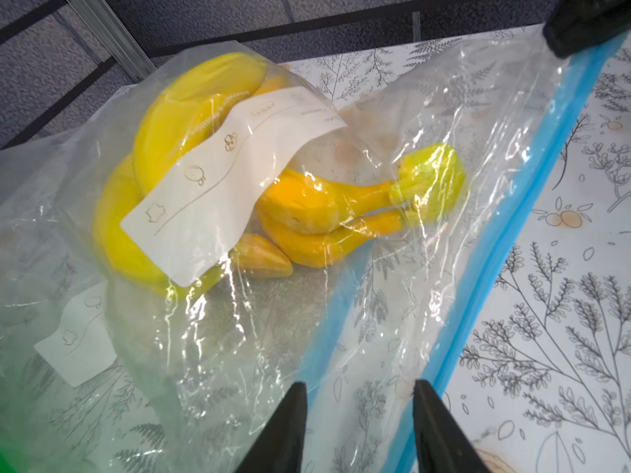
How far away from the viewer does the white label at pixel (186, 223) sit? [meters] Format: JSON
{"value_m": 0.144}
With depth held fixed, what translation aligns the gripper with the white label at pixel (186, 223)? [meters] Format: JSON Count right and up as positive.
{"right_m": -0.088, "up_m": 0.029}
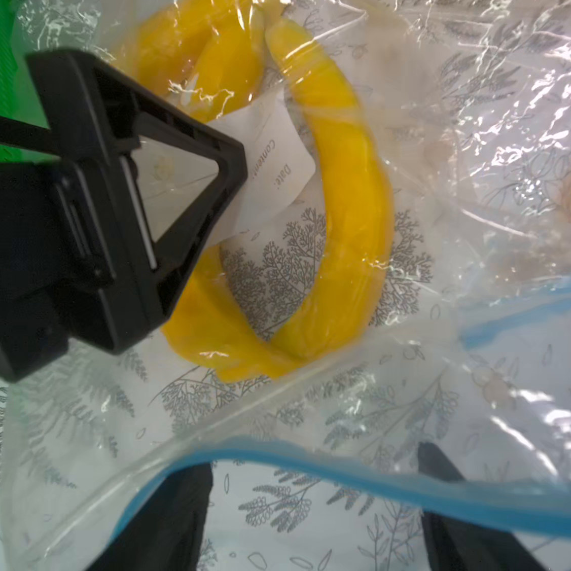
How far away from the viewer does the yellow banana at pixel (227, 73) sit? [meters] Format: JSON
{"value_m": 0.183}
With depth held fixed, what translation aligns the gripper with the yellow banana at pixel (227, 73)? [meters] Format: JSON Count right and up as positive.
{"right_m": -0.045, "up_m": 0.094}
